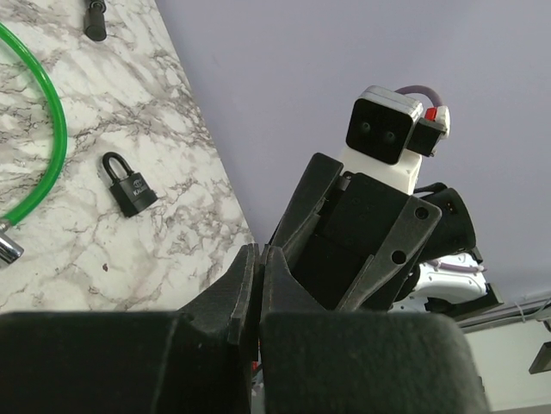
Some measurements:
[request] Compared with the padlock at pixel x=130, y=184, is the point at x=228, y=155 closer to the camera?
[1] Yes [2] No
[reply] 2
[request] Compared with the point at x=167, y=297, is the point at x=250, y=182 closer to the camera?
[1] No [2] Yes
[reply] 1
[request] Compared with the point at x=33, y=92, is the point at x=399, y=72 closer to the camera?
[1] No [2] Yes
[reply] 1
